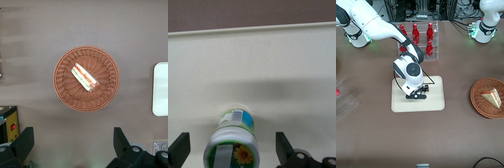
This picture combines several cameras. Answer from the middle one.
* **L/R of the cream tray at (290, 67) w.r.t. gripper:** right
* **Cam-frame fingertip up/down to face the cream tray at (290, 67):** up
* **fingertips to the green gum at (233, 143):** 0.020 m
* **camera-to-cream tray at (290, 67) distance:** 0.206 m
